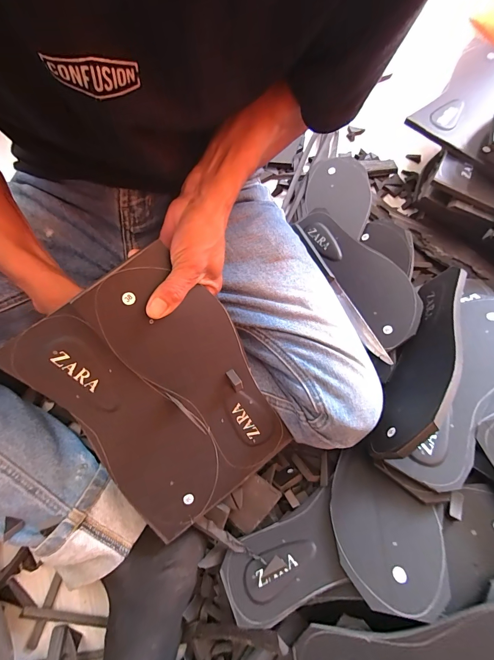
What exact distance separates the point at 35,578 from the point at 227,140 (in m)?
0.538

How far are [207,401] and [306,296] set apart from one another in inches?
6.28

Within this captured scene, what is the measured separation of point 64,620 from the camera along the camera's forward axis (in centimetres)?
34.6

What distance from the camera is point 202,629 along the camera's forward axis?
0.338 meters

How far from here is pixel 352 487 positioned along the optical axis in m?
0.337

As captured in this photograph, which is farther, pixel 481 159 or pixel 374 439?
pixel 481 159

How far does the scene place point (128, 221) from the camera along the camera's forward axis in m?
0.349

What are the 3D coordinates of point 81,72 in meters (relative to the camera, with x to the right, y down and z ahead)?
(-0.101, -0.157, 0.186)

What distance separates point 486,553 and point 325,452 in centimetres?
16.6

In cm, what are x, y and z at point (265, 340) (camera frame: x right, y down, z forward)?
(2.1, 1.2, 34.1)

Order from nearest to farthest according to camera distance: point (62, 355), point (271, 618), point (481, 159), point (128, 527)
1. point (62, 355)
2. point (271, 618)
3. point (128, 527)
4. point (481, 159)

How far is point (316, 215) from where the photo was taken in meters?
0.490

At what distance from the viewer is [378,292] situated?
41.2cm

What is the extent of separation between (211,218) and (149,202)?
11.6 cm

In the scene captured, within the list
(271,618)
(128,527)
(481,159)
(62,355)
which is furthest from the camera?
(481,159)

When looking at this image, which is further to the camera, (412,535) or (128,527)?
(128,527)

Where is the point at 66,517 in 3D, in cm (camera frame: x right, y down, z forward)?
(-18.4, 19.1, 31.2)

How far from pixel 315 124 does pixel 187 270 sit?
0.191m

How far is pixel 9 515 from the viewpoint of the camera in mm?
308

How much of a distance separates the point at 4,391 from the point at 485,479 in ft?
1.753

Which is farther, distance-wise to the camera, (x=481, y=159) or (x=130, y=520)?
(x=481, y=159)

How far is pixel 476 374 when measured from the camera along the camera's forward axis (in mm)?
350

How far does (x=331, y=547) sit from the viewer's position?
31.6 centimetres
